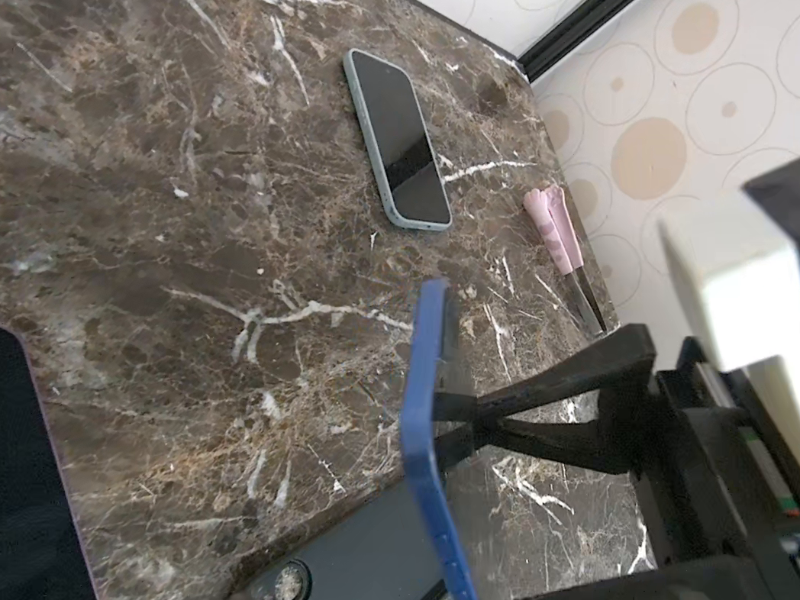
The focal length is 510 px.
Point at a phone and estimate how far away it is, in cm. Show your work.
Pixel: (387, 107)
Edge pixels: (372, 56), (423, 229)
Apparent span = sqrt((423 - 372)^2 + (229 - 56)^2) = 180 px
Actual span ≈ 15.1 cm
Distance = focal length * actual span / apparent span = 510 * 15.1 / 180 = 42.8 cm
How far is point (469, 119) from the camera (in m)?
0.56
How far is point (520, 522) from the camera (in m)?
0.41
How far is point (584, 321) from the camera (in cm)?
60.9
